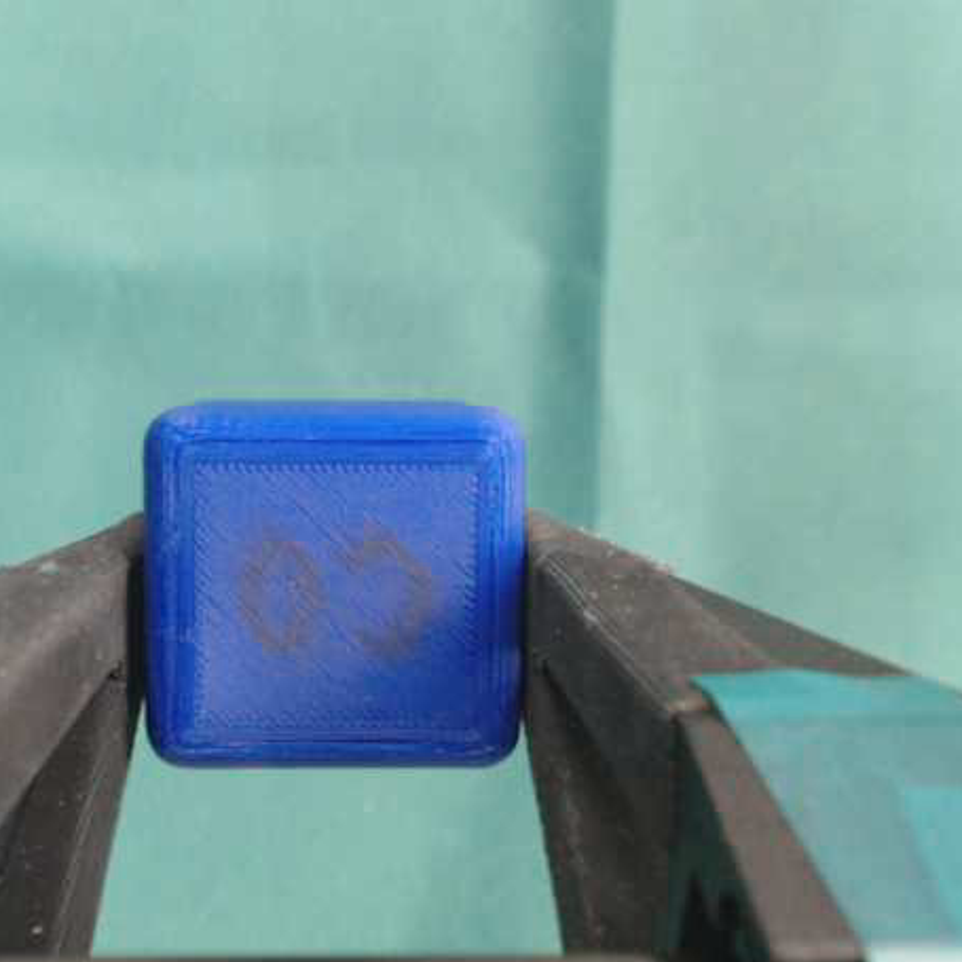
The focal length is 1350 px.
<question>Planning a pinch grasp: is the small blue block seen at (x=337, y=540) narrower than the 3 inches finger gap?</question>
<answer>yes</answer>
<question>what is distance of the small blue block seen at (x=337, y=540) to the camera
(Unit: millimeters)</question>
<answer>140 millimeters</answer>
